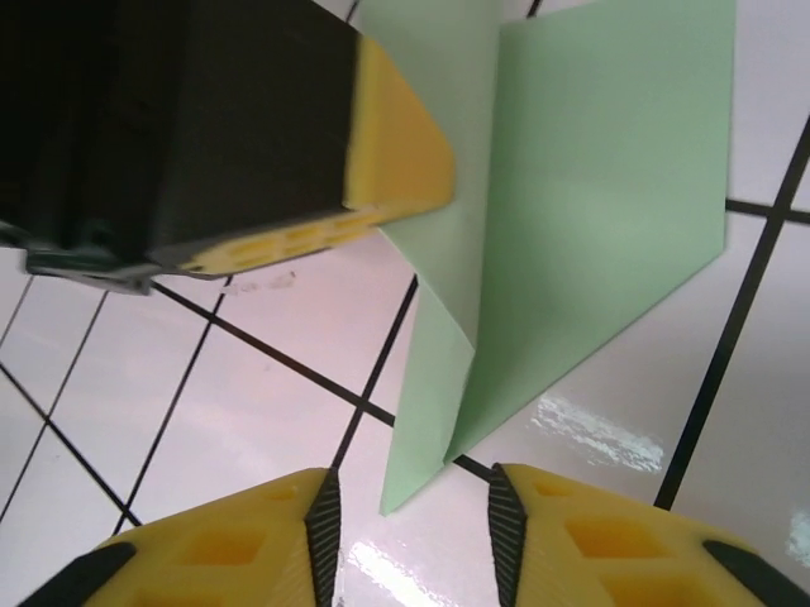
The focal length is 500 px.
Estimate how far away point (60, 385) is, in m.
0.296
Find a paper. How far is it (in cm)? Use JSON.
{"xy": [609, 161], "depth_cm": 16.2}
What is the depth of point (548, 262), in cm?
16.4
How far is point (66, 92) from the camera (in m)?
0.087
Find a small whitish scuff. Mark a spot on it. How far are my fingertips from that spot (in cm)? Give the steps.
Where the fingertips would meet: pixel (415, 493), depth ≈ 9.3 cm
Small whitish scuff: pixel (614, 445), depth ≈ 14.0 cm
Ahead = object depth - fingertip depth = 14.0 - 9.3 = 4.7 cm
Right of the fingertips ≈ 5.7 cm
Down from the fingertips ≈ 0.4 cm
Distance = √(ahead² + right² + down²) = √(4.7² + 5.7² + 0.4²) = 7.4 cm
